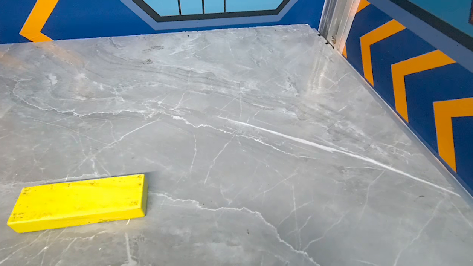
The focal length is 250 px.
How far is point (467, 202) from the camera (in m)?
0.219
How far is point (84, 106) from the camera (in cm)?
27.7
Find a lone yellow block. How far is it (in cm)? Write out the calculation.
Pixel: (78, 204)
Edges: (74, 180), (80, 225)
Span in pixels = √((80 − 74)² + (225 − 180)²) = 45 px
True span ≈ 3.3 cm
Distance from the camera = focal length × true span / span in pixels = 250 × 3.3 / 45 = 18.3 cm
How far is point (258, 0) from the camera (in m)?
0.421
